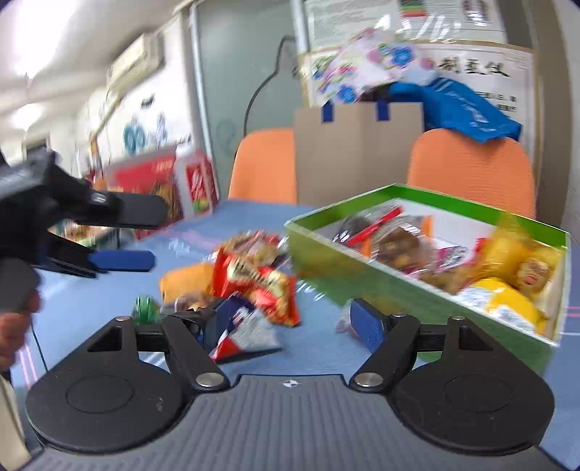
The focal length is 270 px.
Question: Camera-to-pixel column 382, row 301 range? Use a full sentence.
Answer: The estimated depth of pixel column 382, row 301 from the camera is 198 mm.

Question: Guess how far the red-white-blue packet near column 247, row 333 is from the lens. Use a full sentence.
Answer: The image puts the red-white-blue packet near column 247, row 333 at a depth of 203 mm.

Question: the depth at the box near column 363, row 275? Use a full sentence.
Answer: The box near column 363, row 275 lies at roughly 207 mm from the camera.

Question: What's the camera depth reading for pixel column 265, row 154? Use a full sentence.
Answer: From where the picture was taken, pixel column 265, row 154 is about 991 mm away.

